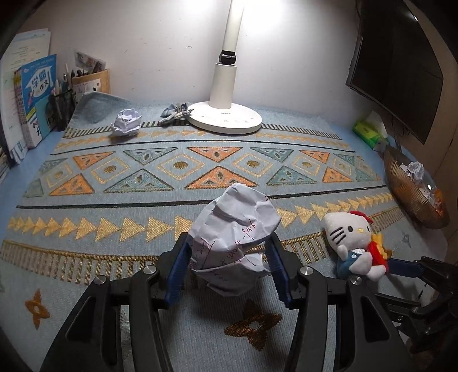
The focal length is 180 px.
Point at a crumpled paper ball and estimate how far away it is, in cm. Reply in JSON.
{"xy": [233, 240], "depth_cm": 8.6}
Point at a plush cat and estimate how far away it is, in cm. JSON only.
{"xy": [353, 243], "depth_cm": 12.8}
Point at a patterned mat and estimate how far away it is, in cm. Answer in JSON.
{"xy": [114, 228], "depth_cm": 13.9}
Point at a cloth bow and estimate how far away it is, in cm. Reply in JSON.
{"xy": [174, 112], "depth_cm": 30.9}
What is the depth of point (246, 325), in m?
0.100
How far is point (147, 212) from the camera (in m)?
0.159
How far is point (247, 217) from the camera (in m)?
0.094
